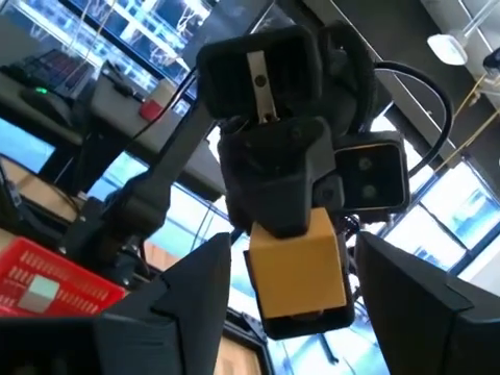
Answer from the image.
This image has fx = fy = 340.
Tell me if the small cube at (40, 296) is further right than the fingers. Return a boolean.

False

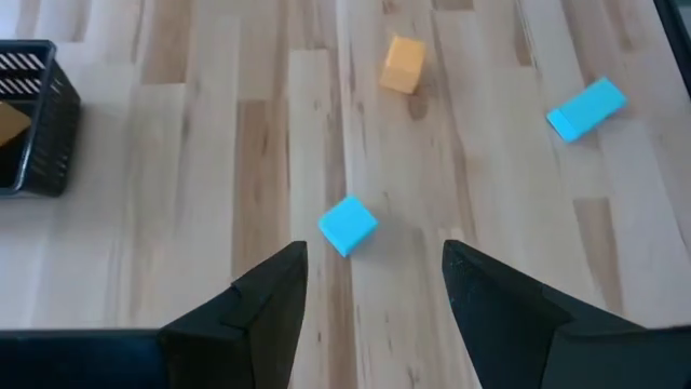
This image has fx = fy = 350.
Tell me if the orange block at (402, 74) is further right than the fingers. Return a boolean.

True

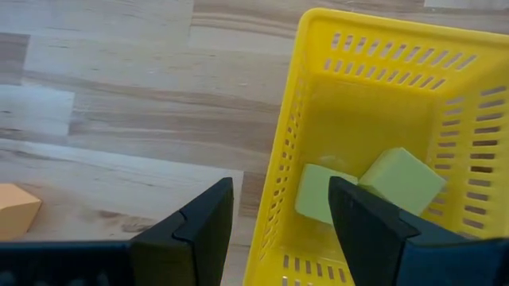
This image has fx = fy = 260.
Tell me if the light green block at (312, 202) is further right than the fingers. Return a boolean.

True

